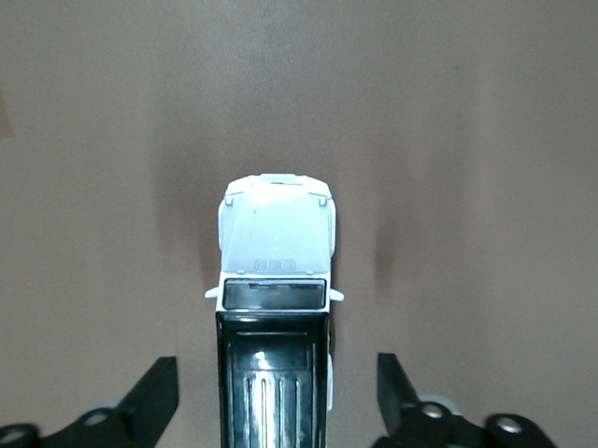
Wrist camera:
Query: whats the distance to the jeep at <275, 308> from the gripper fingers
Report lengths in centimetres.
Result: approx. 4.1 centimetres
